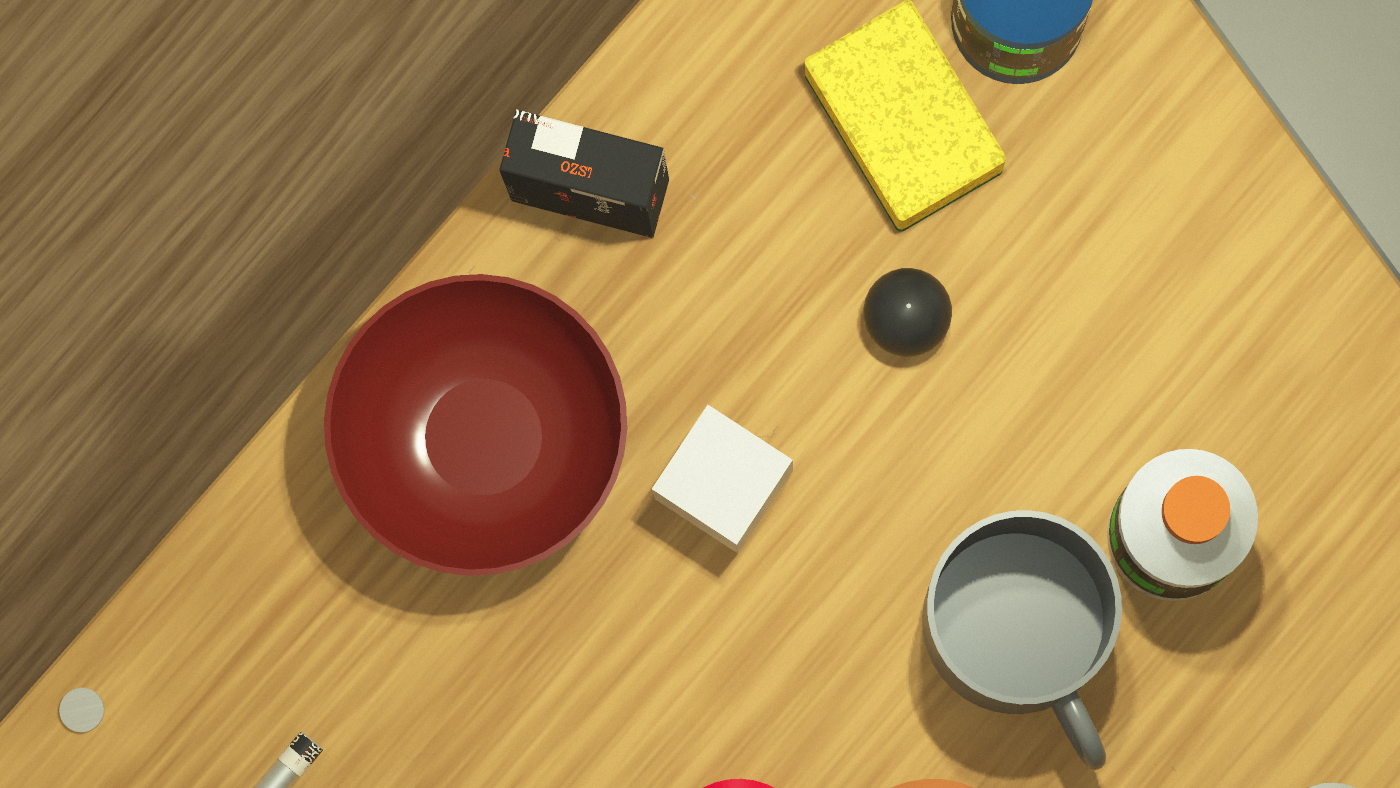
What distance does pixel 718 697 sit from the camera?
2.057 metres

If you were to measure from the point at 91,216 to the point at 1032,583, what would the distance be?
1.093 meters

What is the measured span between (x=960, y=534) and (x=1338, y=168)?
273mm

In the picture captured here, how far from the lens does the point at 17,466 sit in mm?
2936

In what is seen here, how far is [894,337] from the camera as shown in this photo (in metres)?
2.041

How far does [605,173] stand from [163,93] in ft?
3.360

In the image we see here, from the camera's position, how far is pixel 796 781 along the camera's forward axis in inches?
80.74

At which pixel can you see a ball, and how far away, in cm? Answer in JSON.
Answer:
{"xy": [907, 312], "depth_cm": 203.5}

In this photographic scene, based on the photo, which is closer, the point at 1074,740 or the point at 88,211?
the point at 1074,740

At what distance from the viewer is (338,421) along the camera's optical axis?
2035 mm

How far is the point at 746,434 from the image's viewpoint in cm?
202.4

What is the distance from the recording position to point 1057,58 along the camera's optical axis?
2.054m

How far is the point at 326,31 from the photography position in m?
2.970

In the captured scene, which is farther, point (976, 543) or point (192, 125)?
point (192, 125)

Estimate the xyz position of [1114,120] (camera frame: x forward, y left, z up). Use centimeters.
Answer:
(208.8, -20.2, 13.4)

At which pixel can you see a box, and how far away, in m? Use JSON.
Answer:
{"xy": [584, 173], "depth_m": 2.003}

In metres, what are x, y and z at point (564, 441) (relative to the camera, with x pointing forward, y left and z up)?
(2.068, 0.066, -0.023)
